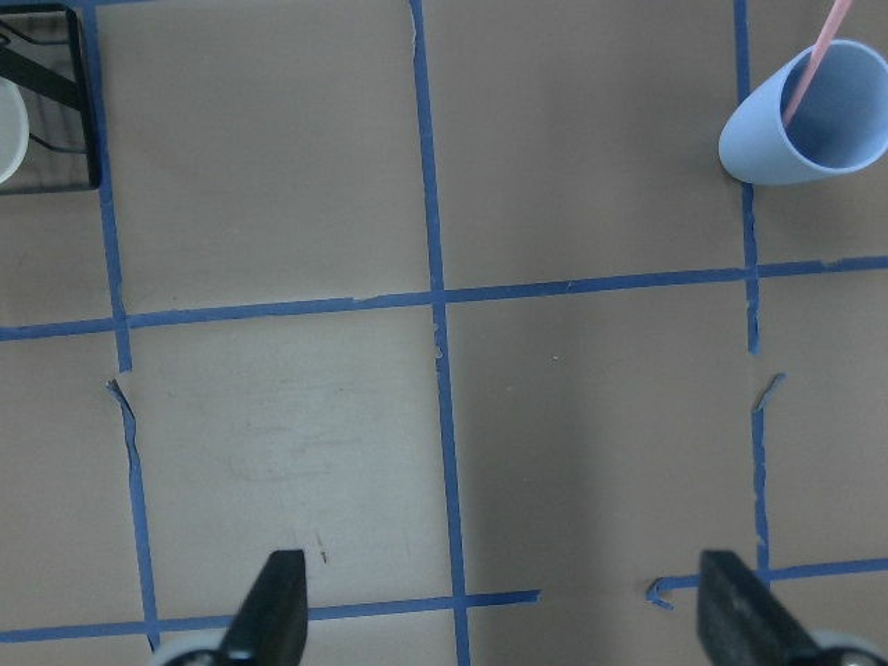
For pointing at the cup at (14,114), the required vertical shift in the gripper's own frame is up.
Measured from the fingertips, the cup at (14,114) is 42.9 centimeters away.
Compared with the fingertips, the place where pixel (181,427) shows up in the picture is higher.
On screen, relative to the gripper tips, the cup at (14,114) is higher.
